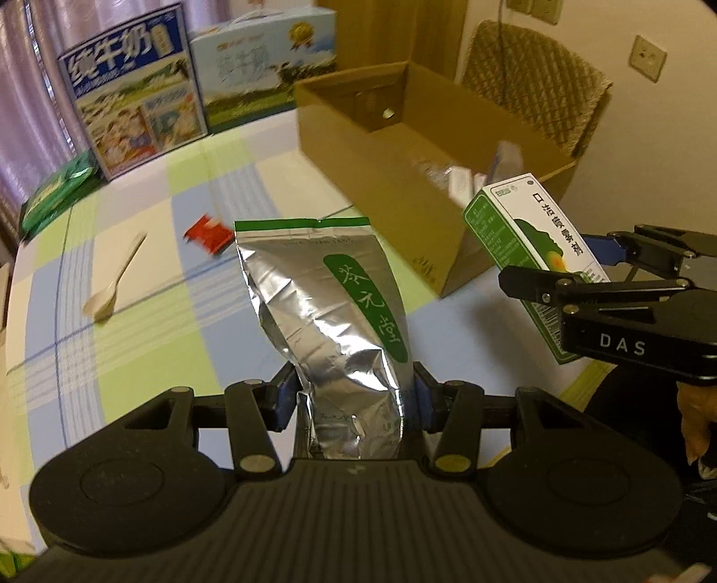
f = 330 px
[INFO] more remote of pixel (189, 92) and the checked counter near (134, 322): pixel (189, 92)
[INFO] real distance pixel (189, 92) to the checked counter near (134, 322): 16.0 inches
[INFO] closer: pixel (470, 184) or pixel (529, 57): pixel (470, 184)
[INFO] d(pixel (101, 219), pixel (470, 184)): 22.3 inches
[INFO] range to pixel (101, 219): 17.0 inches
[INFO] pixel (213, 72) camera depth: 18.1 inches
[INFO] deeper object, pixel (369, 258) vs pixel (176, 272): pixel (176, 272)
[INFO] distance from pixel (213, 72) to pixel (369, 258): 21.1 inches
